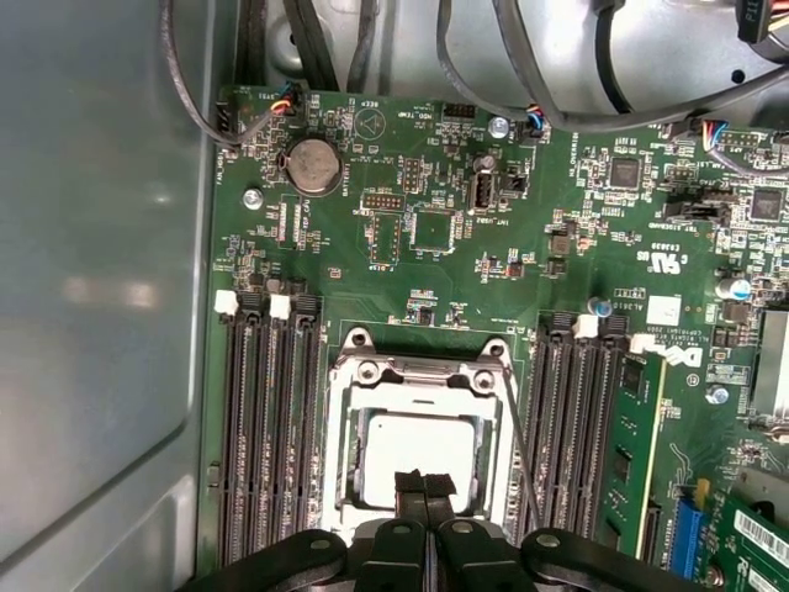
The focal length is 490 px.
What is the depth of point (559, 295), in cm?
19.6
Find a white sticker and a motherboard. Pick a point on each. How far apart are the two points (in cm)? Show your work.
White sticker: pixel (663, 308), depth: about 19.6 cm
Motherboard: pixel (428, 262), depth: about 19.6 cm
Difference in the image plane: about 9.8 cm
Depth difference = 19.6 - 19.6 = 0.0 cm
Total distance = sqrt(difference in the image plane^2 + depth difference^2) = sqrt(9.8^2 + 0.0^2) = 9.8 cm
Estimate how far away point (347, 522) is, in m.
0.196
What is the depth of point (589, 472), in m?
0.199
